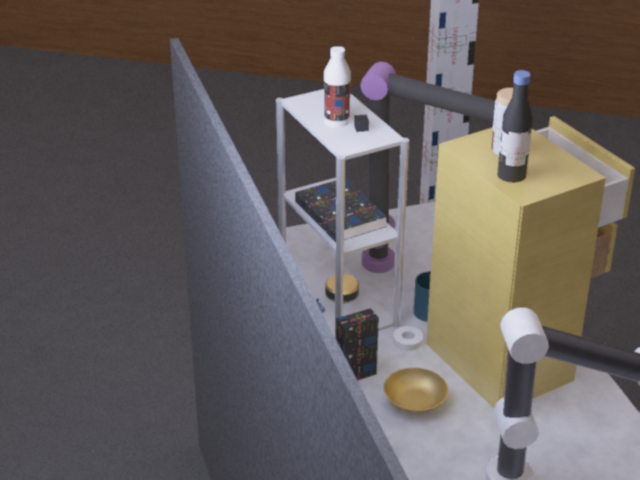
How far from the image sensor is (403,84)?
289.4cm

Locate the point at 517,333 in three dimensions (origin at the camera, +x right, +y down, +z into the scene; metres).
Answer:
(0.370, 0.175, 2.311)

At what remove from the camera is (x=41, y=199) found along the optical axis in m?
4.859

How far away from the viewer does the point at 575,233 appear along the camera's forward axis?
2.569m

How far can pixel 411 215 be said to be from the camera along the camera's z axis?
11.198 ft

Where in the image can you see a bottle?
(516, 132)

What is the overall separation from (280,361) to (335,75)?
2.243 feet

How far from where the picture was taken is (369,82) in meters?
2.895

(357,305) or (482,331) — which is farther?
(357,305)

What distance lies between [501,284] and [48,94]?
137.80 inches

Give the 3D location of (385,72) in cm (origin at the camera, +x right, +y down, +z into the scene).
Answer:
(15.4, -39.4, 290.1)

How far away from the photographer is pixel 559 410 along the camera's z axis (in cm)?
275.3

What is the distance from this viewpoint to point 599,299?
432.5cm

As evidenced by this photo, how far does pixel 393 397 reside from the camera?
2772 mm

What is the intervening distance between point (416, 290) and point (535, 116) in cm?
263.1

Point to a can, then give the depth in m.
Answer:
(348, 288), 3.056 m

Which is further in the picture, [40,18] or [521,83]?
[40,18]

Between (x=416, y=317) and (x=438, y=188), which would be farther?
(x=416, y=317)

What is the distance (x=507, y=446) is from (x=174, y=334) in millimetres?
1888
